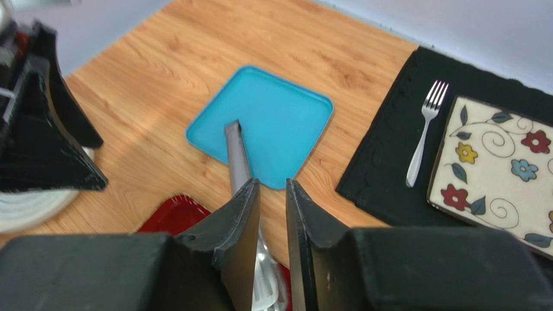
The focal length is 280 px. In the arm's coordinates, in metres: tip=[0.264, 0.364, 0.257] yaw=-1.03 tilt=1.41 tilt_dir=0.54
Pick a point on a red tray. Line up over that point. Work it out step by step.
Red tray: pixel (179, 213)
Going straight down, the gripper lands at: (275, 260)
Gap right in the picture ≈ -0.131 m
Gap up in the picture ≈ 0.064 m
Picture right, in the arm's axes = (cos(yaw), sin(yaw)) = (cos(-1.03), sin(-1.03)) = (0.515, -0.857)
Picture up, in the arm's axes = (-sin(yaw), cos(yaw)) = (0.857, 0.515)
Move = gap right · picture right + gap up · picture up = -0.131 · (0.515, -0.857) + 0.064 · (0.857, 0.515) = (-0.013, 0.145) m
Target = tip + move = (0.264, 0.364) + (-0.013, 0.145) = (0.251, 0.509) m
Length of the move = √((-0.013)² + 0.145²) = 0.146 m
Lined up before the move (within 0.02 m)? 0.146 ≥ 0.02, so no
